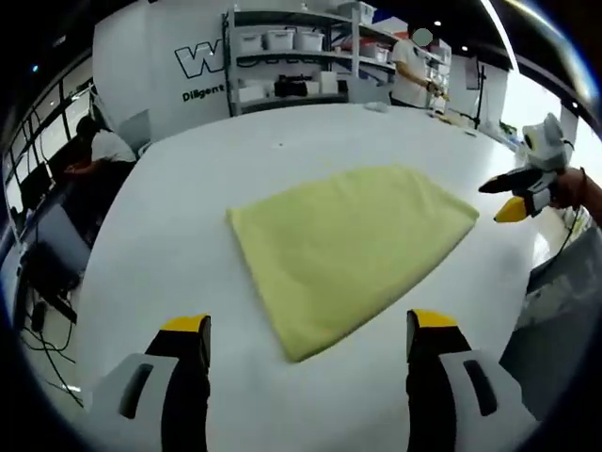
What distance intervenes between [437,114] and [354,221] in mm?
1686

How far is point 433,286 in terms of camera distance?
18.0 centimetres

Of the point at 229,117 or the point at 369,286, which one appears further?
the point at 229,117

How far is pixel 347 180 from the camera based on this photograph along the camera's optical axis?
13.10 inches

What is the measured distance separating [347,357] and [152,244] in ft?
0.958

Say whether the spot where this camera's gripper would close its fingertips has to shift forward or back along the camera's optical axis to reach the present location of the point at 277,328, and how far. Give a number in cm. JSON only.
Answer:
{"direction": "forward", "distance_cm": 3.4}

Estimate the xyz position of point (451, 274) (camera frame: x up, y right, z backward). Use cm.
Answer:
(-5.8, 17.5, -18.8)

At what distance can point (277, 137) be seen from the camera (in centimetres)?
53.4

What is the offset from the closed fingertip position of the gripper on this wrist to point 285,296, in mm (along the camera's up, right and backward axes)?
(-17, -17, -59)

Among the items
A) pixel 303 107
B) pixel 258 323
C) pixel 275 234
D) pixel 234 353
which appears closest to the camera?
pixel 234 353

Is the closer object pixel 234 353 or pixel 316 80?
pixel 234 353

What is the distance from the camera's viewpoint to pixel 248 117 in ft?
2.688

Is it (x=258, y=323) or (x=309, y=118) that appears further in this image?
(x=309, y=118)

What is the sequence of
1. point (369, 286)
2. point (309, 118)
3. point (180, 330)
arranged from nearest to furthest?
point (180, 330) < point (369, 286) < point (309, 118)

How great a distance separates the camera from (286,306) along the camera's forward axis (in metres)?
0.175

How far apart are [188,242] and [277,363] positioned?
0.627ft

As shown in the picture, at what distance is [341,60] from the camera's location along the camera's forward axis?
2.272 meters

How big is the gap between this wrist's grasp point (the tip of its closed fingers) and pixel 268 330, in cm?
6.2

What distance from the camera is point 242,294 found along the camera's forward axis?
185 mm

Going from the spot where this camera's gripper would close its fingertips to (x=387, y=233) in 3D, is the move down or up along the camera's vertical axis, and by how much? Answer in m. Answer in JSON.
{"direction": "up", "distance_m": 0.041}

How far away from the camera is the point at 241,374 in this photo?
12.6 centimetres

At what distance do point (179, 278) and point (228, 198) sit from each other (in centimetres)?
15.7

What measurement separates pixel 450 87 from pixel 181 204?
564.7 cm

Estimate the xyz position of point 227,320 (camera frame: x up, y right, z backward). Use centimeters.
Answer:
(-8.9, -7.4, -16.3)

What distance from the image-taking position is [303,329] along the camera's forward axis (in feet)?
0.520

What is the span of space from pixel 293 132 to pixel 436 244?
1.680ft

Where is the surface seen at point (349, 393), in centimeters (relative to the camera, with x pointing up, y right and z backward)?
(-13.2, 3.5, -11.4)
